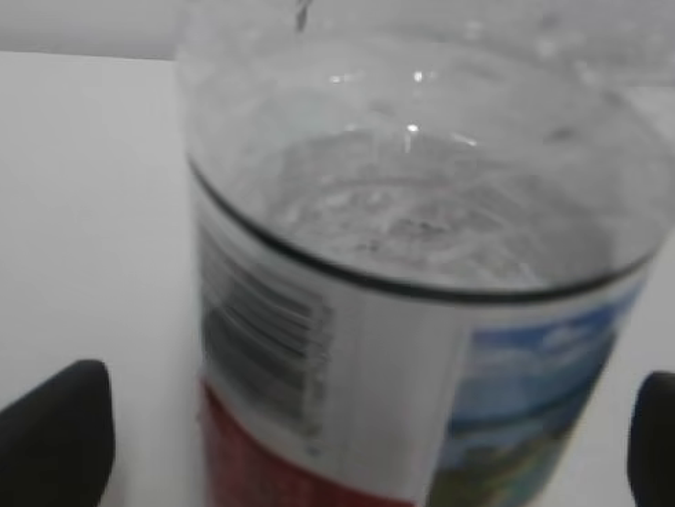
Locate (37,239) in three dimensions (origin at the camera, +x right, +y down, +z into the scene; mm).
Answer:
(-104, -5, 243)

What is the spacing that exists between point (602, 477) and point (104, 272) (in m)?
0.173

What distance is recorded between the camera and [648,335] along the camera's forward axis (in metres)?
0.248

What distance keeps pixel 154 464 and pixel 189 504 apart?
15 millimetres

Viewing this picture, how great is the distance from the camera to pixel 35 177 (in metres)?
0.270

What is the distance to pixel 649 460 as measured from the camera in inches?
4.34

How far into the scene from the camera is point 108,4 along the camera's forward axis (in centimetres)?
39.1

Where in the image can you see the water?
[423,214]

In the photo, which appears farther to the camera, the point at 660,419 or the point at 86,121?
the point at 86,121

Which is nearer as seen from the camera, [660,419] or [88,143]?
[660,419]

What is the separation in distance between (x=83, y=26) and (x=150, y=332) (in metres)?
0.253

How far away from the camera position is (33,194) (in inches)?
10.28

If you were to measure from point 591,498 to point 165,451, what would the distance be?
0.394 feet

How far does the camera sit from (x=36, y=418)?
9.8 cm

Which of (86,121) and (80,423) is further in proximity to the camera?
(86,121)

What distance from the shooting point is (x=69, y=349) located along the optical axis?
0.685 feet

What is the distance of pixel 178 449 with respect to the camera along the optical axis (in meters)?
0.190

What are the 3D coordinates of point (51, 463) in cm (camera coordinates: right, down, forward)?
(-4.0, 3.0, 10.0)
